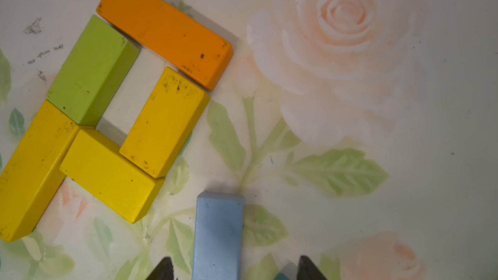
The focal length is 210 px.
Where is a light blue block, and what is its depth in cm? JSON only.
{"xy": [220, 208], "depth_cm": 12.6}
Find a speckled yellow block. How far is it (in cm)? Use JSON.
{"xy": [31, 178], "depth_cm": 14.0}
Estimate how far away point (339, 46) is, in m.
0.135
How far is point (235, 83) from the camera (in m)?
0.141
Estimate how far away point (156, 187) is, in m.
0.136
